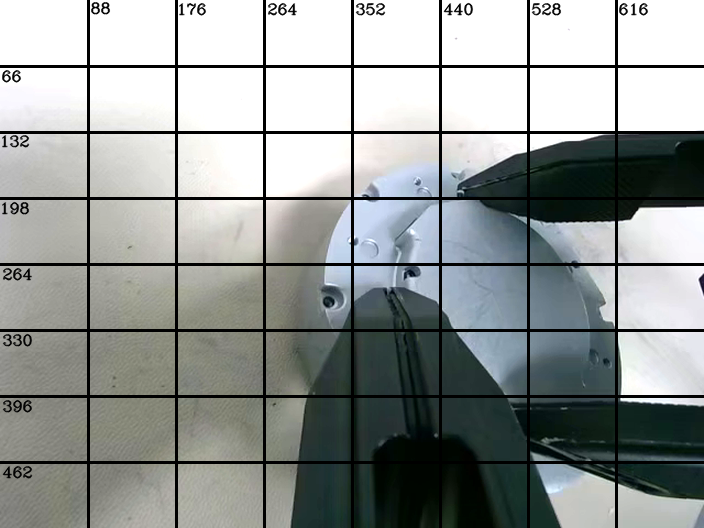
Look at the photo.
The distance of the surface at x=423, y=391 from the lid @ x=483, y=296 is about 0.061 m.
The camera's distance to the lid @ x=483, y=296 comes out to 0.117 m.
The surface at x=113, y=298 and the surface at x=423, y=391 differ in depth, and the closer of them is the surface at x=423, y=391.
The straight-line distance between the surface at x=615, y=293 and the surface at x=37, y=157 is 0.224 m.
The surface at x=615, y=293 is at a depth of 0.193 m.
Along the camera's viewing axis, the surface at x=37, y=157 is 0.121 m out.
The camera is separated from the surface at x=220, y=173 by 0.140 m.
